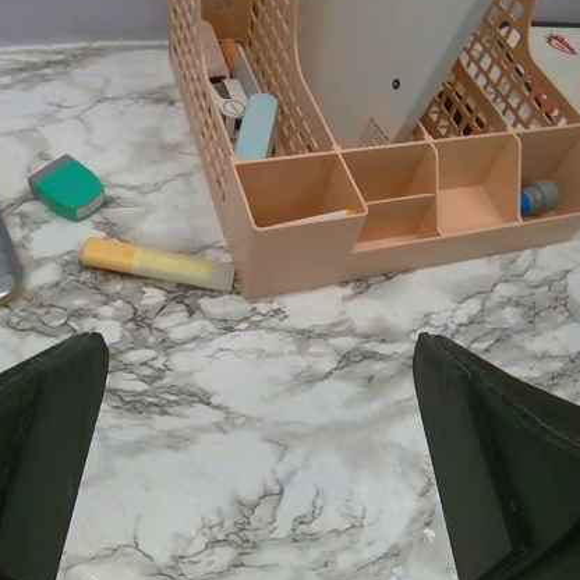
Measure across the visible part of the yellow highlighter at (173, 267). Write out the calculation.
True size: about 11.7 cm
Edges: (83, 249), (232, 279)
Size in the image = sqrt((232 - 83)^2 + (279 - 249)^2) = 152 px
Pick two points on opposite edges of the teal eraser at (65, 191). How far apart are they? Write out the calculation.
True size: about 4.5 cm
Edges: (49, 207), (88, 169)
Size in the image = sqrt((88 - 49)^2 + (207 - 169)^2) = 54 px
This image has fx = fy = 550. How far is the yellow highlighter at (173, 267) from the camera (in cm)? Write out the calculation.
Depth = focal length * true size / size in the image = 550 * 11.7 / 152 = 42.3 cm
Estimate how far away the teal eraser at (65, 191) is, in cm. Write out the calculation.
Depth = focal length * true size / size in the image = 550 * 4.5 / 54 = 45.8 cm
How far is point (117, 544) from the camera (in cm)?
32.5
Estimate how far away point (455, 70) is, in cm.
57.8
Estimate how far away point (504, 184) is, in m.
0.47
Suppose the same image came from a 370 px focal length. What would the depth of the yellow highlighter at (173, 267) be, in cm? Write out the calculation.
Depth = focal length * true size / size in the image = 370 * 11.7 / 152 = 28.5 cm
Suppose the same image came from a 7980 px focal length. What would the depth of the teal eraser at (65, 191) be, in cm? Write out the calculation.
Depth = focal length * true size / size in the image = 7980 * 4.5 / 54 = 665.0 cm
